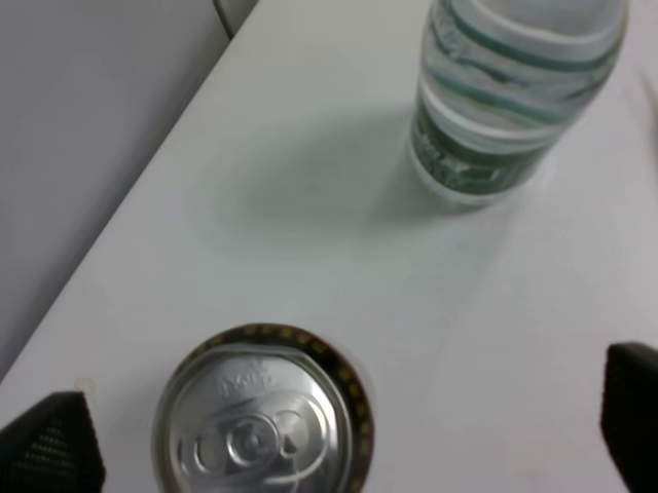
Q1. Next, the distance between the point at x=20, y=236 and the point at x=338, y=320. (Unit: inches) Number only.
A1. 6.5

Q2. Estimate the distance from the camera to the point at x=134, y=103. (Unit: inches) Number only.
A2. 13.6

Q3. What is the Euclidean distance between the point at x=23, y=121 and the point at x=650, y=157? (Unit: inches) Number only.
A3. 11.5

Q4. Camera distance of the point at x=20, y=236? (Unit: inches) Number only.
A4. 12.4

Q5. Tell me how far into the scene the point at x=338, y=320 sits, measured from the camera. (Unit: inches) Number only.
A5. 11.6

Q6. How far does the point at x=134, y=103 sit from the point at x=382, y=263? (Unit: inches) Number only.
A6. 6.5

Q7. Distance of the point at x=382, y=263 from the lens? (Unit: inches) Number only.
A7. 11.8

